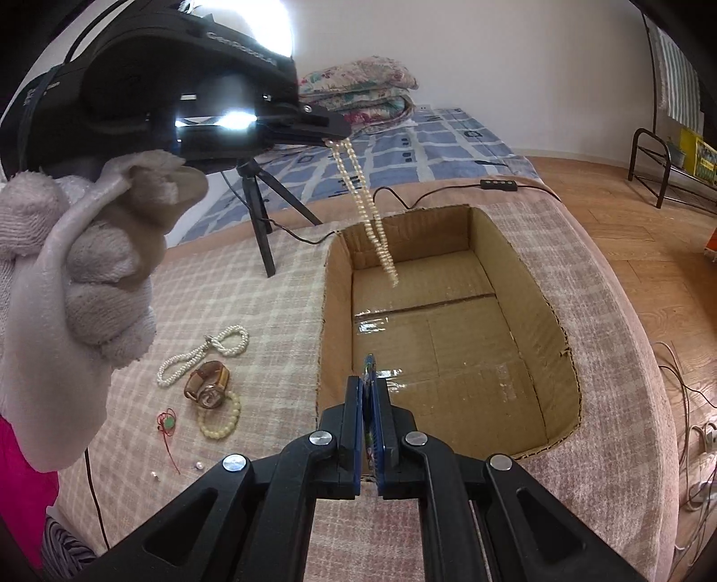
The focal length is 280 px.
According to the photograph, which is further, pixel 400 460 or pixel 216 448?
pixel 216 448

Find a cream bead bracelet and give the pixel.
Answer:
(220, 423)

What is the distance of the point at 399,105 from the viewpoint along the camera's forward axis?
2.669 ft

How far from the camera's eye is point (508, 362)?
0.211 m

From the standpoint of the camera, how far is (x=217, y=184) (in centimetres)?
88.6

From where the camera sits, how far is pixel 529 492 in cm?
4.8

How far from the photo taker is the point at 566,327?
21.7 centimetres

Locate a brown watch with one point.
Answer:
(208, 384)

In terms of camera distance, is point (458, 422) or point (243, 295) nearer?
point (458, 422)

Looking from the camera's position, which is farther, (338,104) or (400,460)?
(338,104)

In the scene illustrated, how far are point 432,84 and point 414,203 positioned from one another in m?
1.215

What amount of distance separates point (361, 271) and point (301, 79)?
96.1 cm

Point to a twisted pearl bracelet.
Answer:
[201, 352]

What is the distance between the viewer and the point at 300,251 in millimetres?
416

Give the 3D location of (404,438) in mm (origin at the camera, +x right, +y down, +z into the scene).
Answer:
(13, 38, 76)

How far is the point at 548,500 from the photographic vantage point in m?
0.043

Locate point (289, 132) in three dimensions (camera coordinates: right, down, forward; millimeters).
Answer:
(-38, -96, 121)

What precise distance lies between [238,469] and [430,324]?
22.9 cm

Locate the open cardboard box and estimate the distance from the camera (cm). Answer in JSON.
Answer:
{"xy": [556, 323], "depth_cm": 16.2}

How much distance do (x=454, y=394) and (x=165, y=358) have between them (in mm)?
397

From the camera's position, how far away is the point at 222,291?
40.8 cm

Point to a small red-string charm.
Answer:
(166, 422)

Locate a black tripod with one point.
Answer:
(262, 215)
